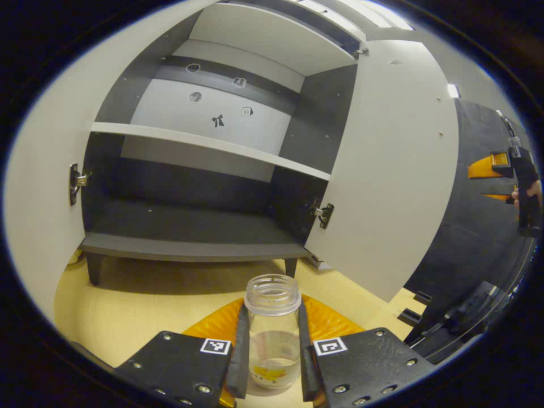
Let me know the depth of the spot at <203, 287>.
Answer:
From where the picture was taken, the spot at <203, 287> is about 0.33 m away.
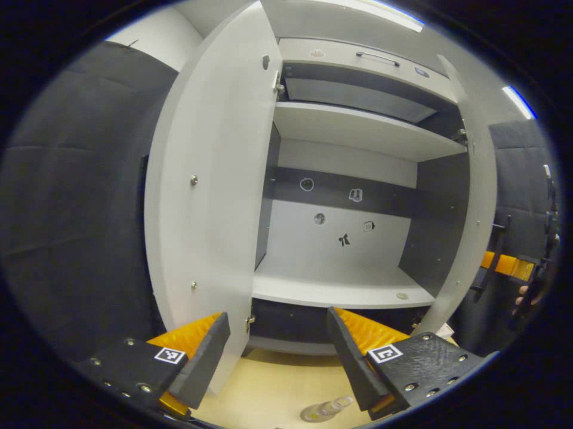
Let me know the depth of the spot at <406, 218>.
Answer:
From where the picture was taken, the spot at <406, 218> is about 0.61 m away.
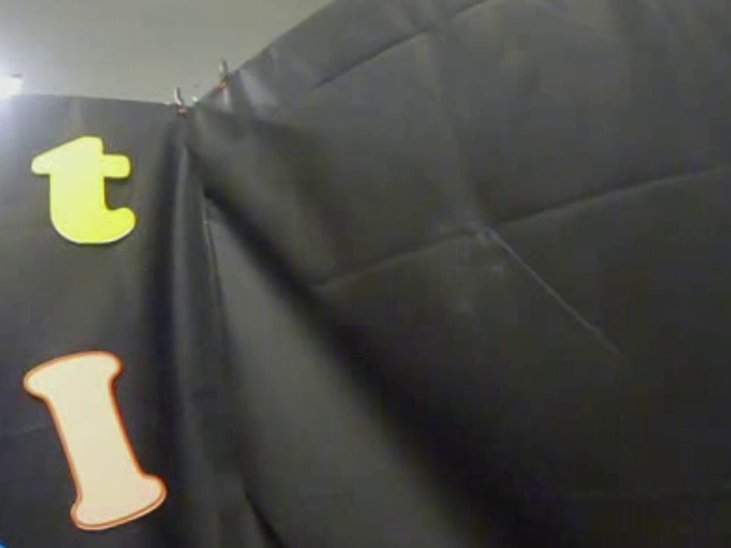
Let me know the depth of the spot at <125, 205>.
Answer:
From where the picture was taken, the spot at <125, 205> is about 1.13 m away.
